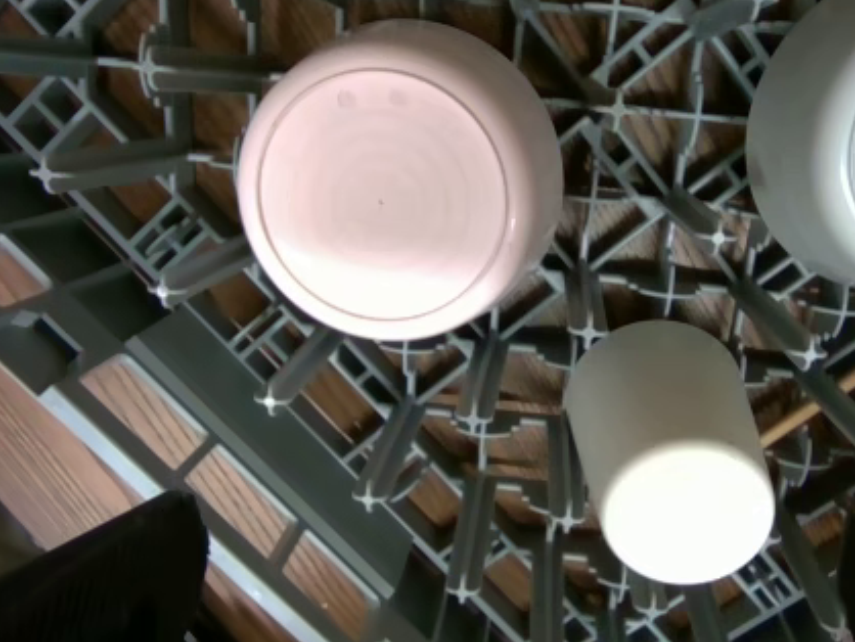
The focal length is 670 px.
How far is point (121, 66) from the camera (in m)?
0.281
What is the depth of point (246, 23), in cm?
27.4
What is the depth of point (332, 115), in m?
0.203
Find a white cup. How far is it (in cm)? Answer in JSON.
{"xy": [661, 422], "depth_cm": 21.6}
